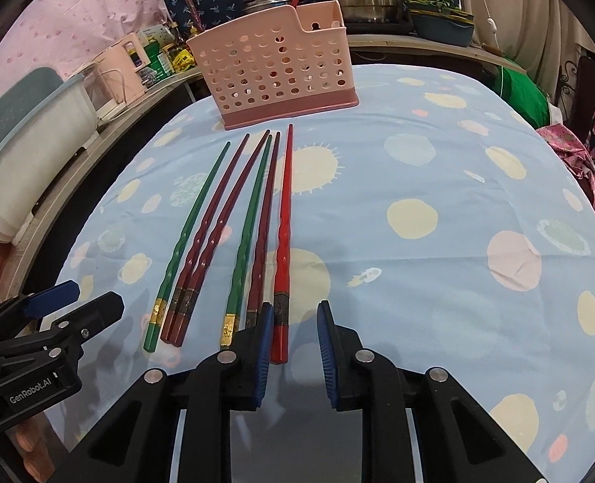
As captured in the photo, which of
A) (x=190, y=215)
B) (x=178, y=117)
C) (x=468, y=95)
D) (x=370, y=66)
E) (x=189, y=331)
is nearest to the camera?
(x=189, y=331)

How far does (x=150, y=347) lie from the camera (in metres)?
0.134

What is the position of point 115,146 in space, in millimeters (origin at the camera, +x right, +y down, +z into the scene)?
(-487, -260, 484)

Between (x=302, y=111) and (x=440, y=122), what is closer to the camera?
(x=440, y=122)

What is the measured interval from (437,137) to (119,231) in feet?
1.156

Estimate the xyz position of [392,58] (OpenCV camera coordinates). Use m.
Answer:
(0.297, -0.580, 0.562)

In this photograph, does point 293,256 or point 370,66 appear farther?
point 370,66

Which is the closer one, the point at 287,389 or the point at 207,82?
the point at 287,389

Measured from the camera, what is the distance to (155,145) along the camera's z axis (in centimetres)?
36.2

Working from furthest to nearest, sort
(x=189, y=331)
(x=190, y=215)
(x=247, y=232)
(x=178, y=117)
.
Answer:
(x=178, y=117) > (x=190, y=215) > (x=247, y=232) > (x=189, y=331)

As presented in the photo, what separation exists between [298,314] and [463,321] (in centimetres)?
9.1

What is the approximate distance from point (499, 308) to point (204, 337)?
0.175 metres

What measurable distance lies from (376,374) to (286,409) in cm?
6.2

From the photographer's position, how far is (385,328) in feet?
0.371

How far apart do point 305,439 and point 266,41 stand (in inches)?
13.26

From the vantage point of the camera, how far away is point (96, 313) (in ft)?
0.319

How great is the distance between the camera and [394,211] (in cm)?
15.5

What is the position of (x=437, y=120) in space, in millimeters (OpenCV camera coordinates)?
(151, -133, 211)

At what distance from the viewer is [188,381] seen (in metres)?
0.065

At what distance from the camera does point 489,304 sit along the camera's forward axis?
0.101 m

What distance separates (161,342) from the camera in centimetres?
13.6

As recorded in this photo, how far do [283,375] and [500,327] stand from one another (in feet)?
0.399

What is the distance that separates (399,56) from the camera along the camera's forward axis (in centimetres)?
55.2
